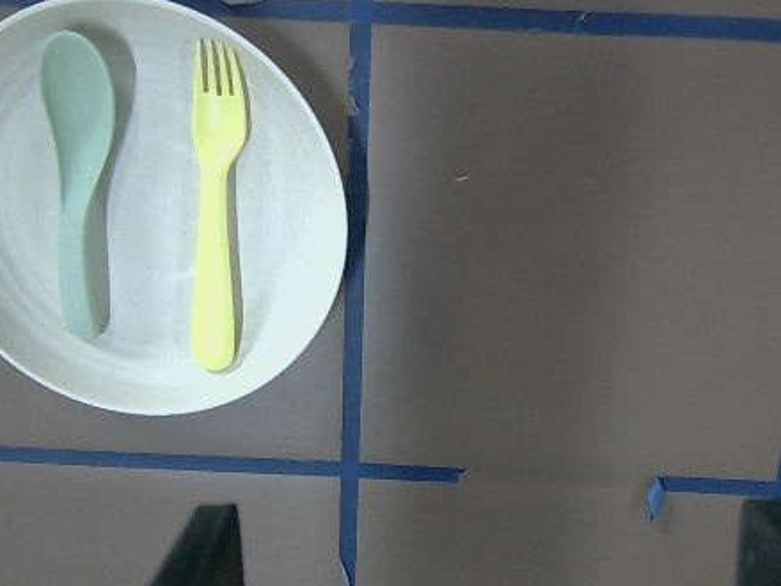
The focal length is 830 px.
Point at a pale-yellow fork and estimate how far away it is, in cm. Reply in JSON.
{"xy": [215, 226], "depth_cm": 40.2}
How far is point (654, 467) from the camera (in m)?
0.454
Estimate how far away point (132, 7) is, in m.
0.363
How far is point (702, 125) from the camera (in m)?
0.391
